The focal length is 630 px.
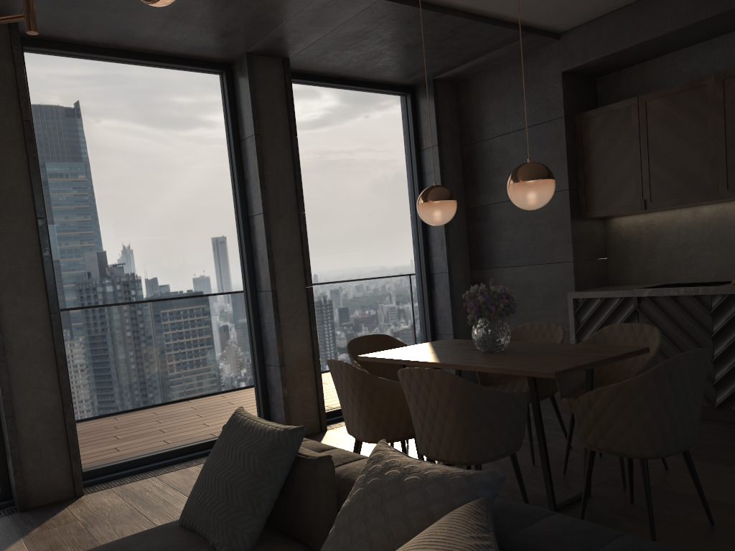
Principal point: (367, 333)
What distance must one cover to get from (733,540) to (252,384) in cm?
356

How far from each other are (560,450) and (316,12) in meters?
3.30

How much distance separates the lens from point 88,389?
14.6 ft

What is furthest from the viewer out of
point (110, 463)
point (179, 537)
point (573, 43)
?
point (573, 43)

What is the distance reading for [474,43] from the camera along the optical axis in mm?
5052

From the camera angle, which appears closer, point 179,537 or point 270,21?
point 179,537

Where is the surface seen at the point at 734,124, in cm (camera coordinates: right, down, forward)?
(251, -143, 434)

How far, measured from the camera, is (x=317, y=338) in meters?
5.21

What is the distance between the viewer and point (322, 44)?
476 centimetres

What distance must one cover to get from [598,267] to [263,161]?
301 centimetres

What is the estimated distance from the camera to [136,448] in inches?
183

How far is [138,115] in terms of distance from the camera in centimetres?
461

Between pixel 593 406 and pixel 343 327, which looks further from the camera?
pixel 343 327

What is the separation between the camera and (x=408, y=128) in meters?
6.13

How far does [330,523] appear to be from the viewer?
210 cm

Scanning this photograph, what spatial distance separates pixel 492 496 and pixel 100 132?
401 cm

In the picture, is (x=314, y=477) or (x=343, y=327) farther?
(x=343, y=327)

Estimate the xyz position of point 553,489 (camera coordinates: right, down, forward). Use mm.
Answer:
(918, 773, 3137)

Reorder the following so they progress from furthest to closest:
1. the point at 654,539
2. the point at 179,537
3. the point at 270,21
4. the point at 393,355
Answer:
the point at 270,21 → the point at 393,355 → the point at 654,539 → the point at 179,537

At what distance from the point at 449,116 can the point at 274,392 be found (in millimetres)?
3138

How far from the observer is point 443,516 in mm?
1533

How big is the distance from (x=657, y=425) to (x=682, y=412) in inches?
5.1

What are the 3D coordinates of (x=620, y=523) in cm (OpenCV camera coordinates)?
(118, 89, 297)
